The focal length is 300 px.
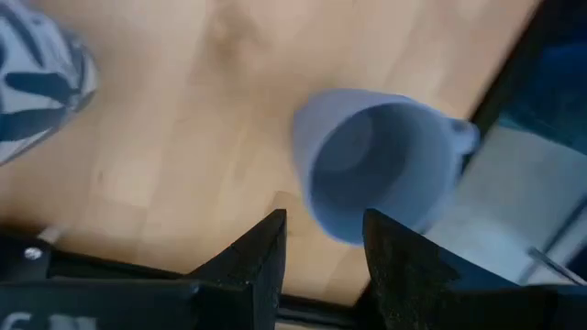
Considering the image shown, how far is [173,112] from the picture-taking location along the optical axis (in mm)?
218

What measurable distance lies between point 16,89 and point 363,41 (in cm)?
21.4

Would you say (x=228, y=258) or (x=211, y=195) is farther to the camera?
(x=211, y=195)

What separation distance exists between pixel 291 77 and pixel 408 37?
0.101m

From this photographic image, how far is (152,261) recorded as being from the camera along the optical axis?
10.31 inches

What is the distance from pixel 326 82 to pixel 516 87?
0.182m

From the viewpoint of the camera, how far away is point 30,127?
0.489ft

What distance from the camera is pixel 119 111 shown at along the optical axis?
0.687 feet

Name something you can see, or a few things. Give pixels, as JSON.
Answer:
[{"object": "purple-blue mug", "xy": [376, 160]}]

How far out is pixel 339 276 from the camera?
32.2cm

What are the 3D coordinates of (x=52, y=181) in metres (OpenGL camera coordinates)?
(-0.180, -0.010, -0.217)

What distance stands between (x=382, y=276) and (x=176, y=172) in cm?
19.4

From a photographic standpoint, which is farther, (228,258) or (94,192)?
(94,192)

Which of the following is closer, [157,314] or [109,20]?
[157,314]

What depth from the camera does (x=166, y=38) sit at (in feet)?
0.653

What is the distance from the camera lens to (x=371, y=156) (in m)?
0.251

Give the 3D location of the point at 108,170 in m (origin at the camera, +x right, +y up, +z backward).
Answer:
(-0.142, -0.001, -0.223)

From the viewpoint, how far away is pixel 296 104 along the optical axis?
0.237 m
